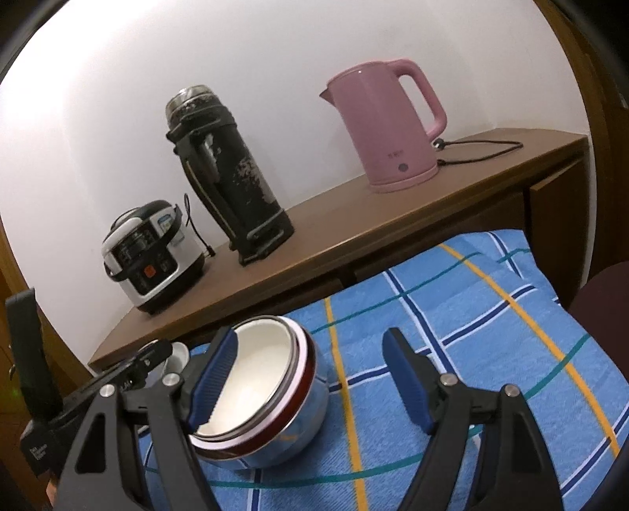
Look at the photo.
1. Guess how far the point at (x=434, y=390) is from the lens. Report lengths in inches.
2.7 in.
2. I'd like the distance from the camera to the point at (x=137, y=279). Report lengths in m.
0.391 m.
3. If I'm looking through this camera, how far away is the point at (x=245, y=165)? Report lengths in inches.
14.2 in.
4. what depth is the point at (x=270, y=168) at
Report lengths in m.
0.625 m.
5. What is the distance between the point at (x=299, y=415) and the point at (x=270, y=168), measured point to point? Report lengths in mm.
635 mm.
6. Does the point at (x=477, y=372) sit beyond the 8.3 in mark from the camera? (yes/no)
No.
